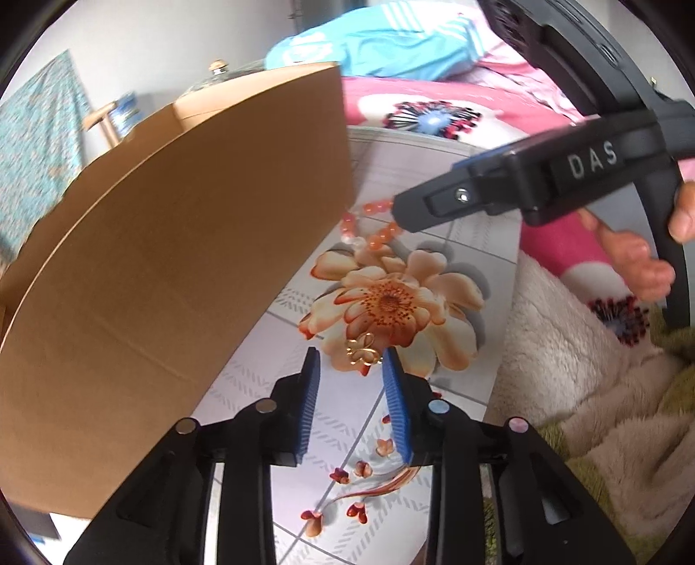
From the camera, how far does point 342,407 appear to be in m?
0.122

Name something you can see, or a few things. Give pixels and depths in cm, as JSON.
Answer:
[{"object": "small gold earring", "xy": [363, 351], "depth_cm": 13.7}]

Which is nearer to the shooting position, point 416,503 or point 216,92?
point 416,503

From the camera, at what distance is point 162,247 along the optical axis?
7.8cm

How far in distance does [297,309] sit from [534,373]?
0.571ft

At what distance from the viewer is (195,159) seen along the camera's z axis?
74 mm

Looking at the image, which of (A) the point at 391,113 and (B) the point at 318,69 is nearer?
(B) the point at 318,69

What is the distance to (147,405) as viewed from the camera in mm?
90

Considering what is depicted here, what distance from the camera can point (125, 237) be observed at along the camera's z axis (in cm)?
6.2

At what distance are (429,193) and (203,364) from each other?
0.134 metres

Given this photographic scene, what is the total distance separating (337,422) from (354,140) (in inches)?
10.12

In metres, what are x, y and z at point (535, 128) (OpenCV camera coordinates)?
(0.269, -0.236, 0.257)

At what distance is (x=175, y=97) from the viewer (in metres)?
1.295

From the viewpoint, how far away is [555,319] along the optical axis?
0.159m

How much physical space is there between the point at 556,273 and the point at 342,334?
27.0 cm

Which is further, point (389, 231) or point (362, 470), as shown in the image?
point (389, 231)

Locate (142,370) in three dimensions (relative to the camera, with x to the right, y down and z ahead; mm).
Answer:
(-87, 33, 84)

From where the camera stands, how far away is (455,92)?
353 mm
